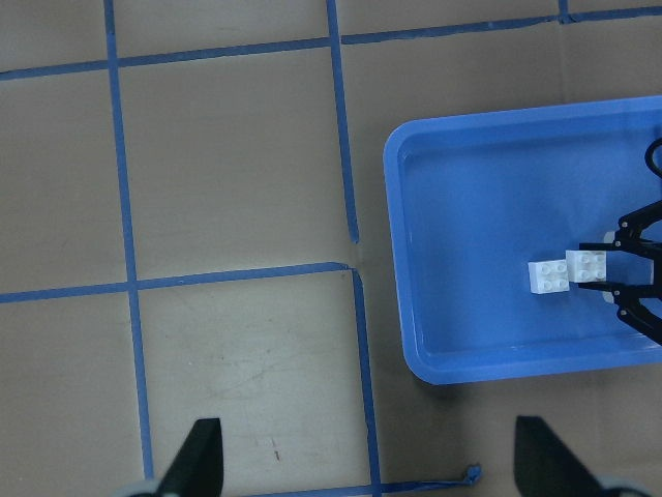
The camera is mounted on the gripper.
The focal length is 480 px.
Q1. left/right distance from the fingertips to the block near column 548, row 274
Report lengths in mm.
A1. 205 right

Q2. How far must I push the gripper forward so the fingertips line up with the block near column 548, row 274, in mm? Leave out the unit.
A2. 333

